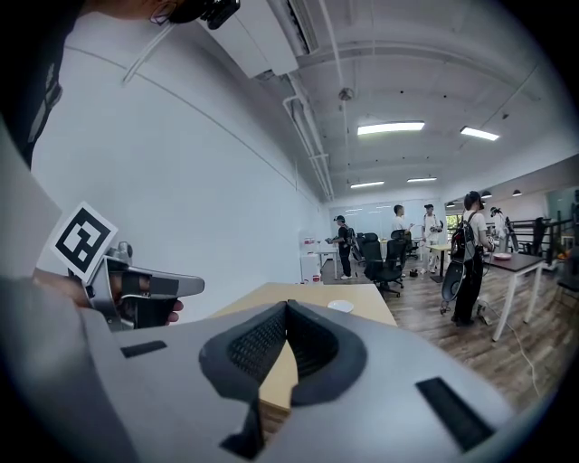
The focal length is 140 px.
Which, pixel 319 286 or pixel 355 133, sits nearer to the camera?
pixel 319 286

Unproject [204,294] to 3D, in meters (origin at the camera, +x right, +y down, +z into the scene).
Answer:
(-0.498, 0.364, 0.692)

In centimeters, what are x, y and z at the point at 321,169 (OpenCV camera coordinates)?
(81.4, -160.1, 323.6)

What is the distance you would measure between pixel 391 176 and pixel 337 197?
230.6 cm

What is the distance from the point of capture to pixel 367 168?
4400 millimetres

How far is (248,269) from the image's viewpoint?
3.599 feet

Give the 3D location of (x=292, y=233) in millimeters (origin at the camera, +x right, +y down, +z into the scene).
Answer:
(50, 18, 2126)

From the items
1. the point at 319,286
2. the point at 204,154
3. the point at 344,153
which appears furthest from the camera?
the point at 344,153

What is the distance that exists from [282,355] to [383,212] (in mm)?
5740

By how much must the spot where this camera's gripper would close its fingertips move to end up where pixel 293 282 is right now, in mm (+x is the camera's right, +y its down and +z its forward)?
(69, 705, 1895)

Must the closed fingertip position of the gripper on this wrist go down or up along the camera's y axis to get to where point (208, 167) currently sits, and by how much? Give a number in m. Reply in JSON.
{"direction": "up", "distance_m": 0.483}

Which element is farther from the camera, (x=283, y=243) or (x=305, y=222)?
(x=305, y=222)

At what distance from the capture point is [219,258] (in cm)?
83.5

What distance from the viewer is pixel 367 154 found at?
3.58 m

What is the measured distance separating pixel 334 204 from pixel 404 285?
3.85 meters

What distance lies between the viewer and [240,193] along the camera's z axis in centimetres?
107.2

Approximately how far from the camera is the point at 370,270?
1978 millimetres

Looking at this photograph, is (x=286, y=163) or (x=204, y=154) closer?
(x=204, y=154)

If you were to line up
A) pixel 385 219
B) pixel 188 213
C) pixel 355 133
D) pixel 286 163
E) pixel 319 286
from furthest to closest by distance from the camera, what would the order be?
pixel 385 219 → pixel 355 133 → pixel 286 163 → pixel 319 286 → pixel 188 213

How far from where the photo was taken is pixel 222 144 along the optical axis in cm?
88.1

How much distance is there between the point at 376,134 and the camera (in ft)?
8.55

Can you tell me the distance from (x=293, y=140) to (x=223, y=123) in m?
2.13

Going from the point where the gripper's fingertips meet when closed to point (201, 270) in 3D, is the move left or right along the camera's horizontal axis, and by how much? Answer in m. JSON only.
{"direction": "left", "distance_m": 0.503}

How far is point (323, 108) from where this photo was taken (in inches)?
77.18

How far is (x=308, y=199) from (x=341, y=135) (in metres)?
1.83

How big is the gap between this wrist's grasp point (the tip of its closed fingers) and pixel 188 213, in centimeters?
78.9

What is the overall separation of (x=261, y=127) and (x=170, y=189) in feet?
4.78
